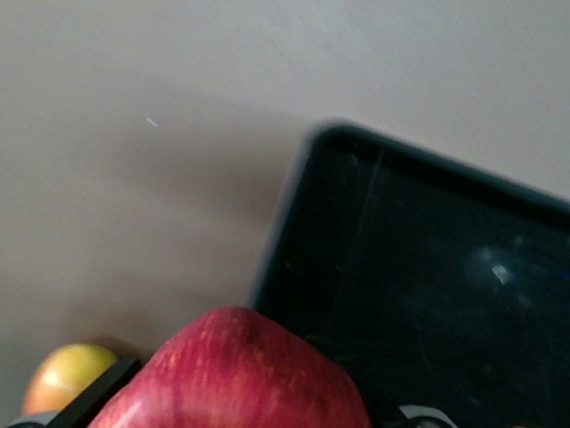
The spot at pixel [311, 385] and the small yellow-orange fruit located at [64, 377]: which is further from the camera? The small yellow-orange fruit located at [64, 377]
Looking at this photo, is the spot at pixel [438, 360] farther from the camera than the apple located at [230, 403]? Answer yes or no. Yes
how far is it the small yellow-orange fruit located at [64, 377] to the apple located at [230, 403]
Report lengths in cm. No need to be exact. About 23cm
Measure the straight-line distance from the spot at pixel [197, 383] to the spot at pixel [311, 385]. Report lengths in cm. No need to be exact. About 3cm
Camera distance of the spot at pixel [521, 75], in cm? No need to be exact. About 27cm
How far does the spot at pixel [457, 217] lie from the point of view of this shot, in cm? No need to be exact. About 29cm
